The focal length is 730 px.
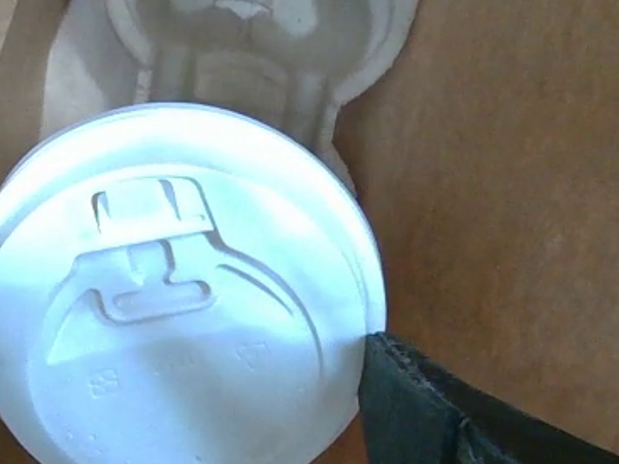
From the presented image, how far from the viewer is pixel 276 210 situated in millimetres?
129

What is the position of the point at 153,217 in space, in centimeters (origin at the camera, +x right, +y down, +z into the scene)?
(-2.7, -0.2, 12.6)

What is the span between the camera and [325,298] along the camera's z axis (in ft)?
0.44

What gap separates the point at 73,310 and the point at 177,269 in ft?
0.07

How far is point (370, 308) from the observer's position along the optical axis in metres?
0.14

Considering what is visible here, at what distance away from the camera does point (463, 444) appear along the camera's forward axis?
0.308 ft

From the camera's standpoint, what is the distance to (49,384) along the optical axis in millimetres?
133

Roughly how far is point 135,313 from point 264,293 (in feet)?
0.08

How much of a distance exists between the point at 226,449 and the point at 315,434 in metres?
0.02

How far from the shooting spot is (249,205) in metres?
0.13

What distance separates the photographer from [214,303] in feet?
0.43

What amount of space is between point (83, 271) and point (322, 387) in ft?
0.17

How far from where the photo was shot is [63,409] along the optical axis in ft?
0.44

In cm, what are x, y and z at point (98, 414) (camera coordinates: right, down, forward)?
(-4.1, 3.6, 13.8)

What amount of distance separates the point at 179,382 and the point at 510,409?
0.06m

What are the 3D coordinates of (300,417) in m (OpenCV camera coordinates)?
(-0.002, 0.037, 0.145)

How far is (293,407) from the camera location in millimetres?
143

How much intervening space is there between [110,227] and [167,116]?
2.2cm
